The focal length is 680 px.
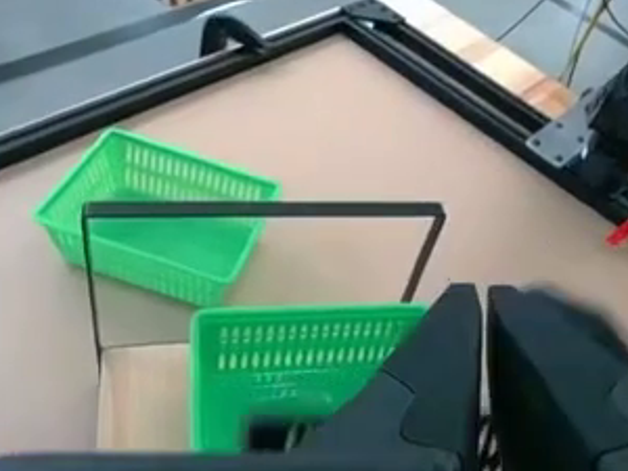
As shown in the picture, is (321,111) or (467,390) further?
(321,111)

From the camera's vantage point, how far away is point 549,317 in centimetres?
8.8

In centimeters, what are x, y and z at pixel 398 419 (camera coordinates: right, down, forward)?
(0.8, 1.7, 6.4)

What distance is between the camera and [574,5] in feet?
9.26

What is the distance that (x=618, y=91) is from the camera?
610 millimetres

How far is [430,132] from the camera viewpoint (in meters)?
0.74

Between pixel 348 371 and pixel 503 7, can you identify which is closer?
pixel 348 371

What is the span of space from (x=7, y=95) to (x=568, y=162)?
5.420ft

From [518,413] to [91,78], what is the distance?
6.890 feet

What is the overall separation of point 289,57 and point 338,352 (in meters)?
0.43

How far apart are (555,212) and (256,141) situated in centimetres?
31.9

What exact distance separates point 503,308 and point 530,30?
2.78 metres

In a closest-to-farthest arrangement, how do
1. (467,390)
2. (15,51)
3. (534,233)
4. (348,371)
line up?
(467,390) < (348,371) < (534,233) < (15,51)

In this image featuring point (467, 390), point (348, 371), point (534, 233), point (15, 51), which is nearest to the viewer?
point (467, 390)

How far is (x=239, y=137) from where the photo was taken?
0.69 metres

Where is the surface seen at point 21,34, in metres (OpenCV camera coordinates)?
(-0.840, -0.590, 2.095)

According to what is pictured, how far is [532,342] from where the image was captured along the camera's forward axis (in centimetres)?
8.0

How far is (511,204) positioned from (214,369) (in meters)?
0.37

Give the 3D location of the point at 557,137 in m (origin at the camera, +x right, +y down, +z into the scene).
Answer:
(0.278, -0.112, 0.736)

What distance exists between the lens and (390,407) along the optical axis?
66 mm

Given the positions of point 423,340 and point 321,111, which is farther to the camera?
point 321,111

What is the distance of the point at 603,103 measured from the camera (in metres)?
0.63

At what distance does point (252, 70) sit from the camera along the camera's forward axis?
76.5cm
